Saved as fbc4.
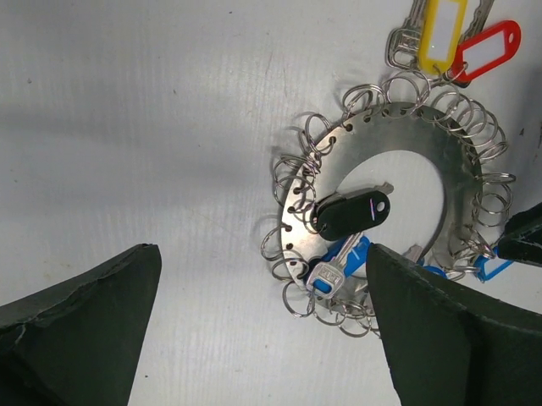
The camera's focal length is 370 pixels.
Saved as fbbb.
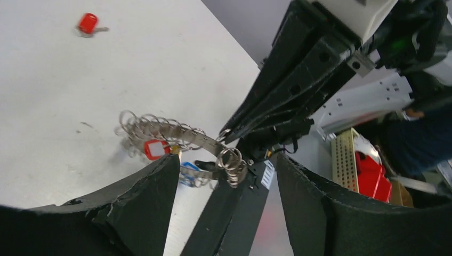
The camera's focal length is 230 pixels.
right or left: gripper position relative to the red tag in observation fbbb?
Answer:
right
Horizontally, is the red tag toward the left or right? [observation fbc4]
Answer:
right
